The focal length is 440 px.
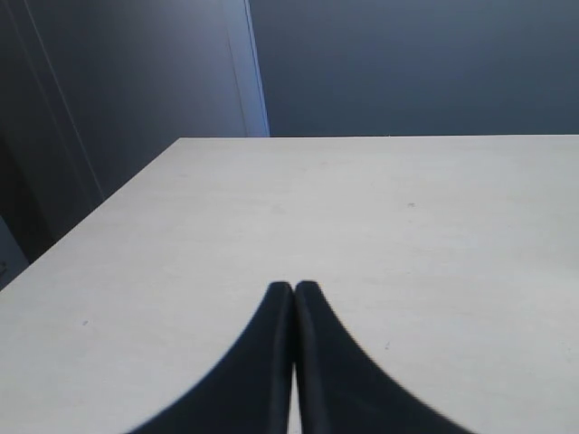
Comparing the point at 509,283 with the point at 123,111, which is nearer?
the point at 509,283

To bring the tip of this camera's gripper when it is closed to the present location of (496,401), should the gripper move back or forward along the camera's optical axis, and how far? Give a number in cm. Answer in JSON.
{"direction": "forward", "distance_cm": 18.1}

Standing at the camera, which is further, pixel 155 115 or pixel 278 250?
pixel 155 115

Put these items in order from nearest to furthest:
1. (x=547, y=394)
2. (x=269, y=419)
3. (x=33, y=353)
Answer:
1. (x=269, y=419)
2. (x=547, y=394)
3. (x=33, y=353)

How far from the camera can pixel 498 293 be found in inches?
15.30

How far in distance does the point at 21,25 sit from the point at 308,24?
0.758m

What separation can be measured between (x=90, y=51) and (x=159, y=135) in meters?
0.259

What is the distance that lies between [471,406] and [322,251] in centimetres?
20.6

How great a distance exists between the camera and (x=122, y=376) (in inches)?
13.92

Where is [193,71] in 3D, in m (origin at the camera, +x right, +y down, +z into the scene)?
(-0.224, -0.296, 1.057)

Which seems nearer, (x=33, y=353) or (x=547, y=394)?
(x=547, y=394)

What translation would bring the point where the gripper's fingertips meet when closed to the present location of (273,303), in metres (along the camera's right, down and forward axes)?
(-0.005, -0.008, -0.019)

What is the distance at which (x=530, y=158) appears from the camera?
596 millimetres

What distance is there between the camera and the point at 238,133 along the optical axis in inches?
44.68

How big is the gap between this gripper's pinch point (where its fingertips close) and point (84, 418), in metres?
0.282

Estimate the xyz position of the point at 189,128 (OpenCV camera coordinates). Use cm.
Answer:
(-25.3, -17.6, 114.8)

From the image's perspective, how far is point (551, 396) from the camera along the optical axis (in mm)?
301

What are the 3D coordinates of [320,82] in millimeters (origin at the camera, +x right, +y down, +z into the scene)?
(72, -250, 975)

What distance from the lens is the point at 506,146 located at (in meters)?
0.638

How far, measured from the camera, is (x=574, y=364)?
319 mm

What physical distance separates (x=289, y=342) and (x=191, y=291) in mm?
362

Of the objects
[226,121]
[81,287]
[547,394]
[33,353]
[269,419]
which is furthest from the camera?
[226,121]

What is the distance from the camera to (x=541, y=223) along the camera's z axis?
472 mm

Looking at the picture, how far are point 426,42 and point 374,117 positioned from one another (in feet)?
0.630

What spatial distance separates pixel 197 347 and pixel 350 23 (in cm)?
73.1

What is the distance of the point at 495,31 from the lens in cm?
84.6

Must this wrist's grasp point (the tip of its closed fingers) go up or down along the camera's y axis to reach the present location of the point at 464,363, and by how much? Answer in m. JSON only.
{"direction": "down", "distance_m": 0.091}
